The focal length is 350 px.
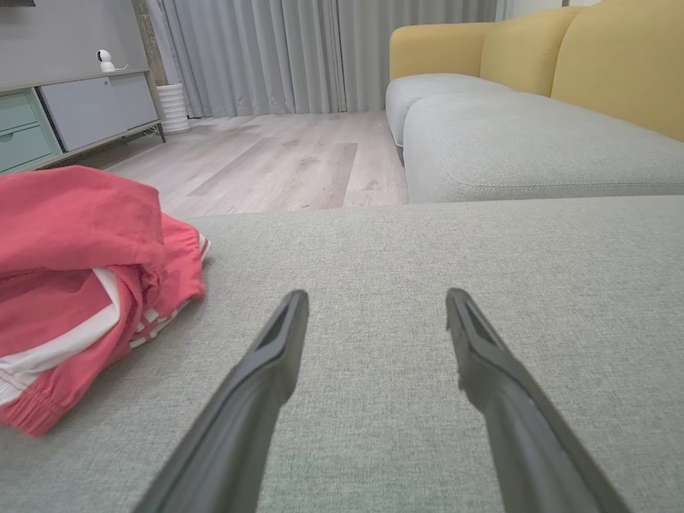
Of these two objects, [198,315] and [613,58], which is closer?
[198,315]

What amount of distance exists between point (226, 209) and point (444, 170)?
1.027 m

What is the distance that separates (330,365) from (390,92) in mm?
2347

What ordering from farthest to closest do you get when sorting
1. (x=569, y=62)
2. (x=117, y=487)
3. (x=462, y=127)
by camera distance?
(x=569, y=62) > (x=462, y=127) > (x=117, y=487)

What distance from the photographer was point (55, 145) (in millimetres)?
1824

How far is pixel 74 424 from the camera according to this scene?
18.6cm

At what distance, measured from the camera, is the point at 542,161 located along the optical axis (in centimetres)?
57.4

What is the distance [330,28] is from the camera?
317.6 cm

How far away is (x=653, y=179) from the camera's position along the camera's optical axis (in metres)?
0.517

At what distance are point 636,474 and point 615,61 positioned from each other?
1.288 m

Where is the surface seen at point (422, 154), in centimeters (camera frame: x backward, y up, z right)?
(-89.9, 26.4, 20.8)

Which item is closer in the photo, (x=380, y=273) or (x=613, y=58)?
(x=380, y=273)

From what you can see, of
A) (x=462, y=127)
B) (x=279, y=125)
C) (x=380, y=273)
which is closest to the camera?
(x=380, y=273)

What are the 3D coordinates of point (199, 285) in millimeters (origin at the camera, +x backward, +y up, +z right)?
(-257, -21, -101)

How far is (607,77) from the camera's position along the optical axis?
1.007 meters

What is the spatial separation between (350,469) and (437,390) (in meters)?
0.057

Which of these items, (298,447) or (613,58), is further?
(613,58)

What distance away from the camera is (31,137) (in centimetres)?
170.1

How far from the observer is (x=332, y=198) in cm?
146.3

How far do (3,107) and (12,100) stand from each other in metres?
0.060

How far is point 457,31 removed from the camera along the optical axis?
7.826 ft

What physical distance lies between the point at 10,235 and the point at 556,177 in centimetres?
64.0

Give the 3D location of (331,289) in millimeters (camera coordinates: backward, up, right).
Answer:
(-255, -24, -7)
